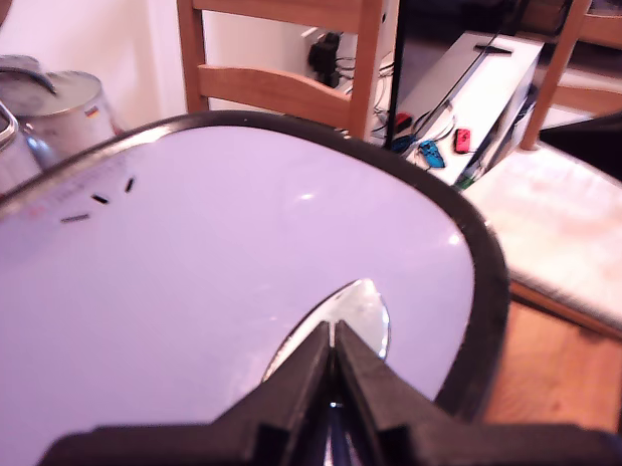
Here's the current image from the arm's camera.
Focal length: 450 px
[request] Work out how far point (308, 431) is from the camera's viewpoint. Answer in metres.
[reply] 0.092 m
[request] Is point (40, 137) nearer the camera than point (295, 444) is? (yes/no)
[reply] no
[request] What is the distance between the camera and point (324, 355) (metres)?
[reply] 0.110 m
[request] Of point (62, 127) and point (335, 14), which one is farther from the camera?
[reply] point (335, 14)
